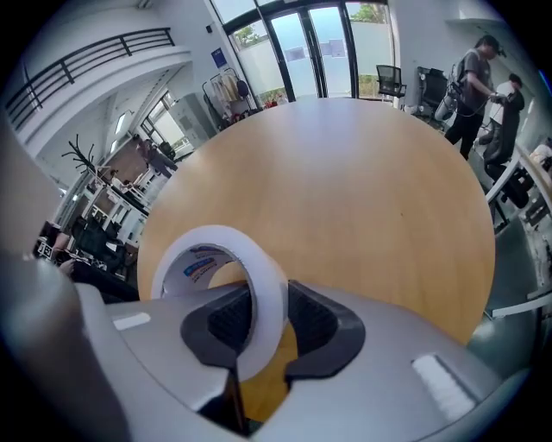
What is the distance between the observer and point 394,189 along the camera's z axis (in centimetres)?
13.4

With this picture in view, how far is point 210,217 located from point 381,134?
383 mm

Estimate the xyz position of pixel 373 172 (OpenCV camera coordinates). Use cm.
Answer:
(14.2, -6.4, 16.0)

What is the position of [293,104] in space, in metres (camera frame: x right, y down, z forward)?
(0.080, -0.504, 0.485)

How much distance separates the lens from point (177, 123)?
2.902 metres

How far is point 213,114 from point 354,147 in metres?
3.991

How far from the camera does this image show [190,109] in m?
2.488

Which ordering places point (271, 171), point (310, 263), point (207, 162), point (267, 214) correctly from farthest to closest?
point (207, 162)
point (271, 171)
point (267, 214)
point (310, 263)

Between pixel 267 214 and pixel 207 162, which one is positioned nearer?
pixel 267 214

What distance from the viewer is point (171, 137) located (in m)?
4.081

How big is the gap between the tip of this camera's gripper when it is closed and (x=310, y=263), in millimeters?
47

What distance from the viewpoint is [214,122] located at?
9.552 feet

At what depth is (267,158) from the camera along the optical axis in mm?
259

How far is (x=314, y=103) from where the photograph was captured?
0.426m

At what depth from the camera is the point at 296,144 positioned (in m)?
0.259

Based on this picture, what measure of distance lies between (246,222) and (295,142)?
0.678 feet

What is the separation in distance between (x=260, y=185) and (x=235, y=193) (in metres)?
0.051

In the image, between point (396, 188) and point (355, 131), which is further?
point (355, 131)

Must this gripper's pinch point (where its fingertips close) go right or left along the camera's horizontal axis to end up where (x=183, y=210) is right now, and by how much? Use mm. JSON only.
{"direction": "left", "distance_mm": 206}

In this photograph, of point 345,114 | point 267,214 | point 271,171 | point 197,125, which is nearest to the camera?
point 267,214

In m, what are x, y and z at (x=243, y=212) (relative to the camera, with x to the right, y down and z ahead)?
(-0.049, -0.004, 0.194)

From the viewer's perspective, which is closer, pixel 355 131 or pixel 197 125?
pixel 355 131

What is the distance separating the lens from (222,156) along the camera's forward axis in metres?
0.352

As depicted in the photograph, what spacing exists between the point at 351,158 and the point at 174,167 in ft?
12.725

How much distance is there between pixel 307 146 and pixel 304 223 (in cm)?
17.8

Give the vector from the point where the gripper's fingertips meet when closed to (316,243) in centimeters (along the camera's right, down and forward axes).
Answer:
(5.1, -2.3, 2.8)
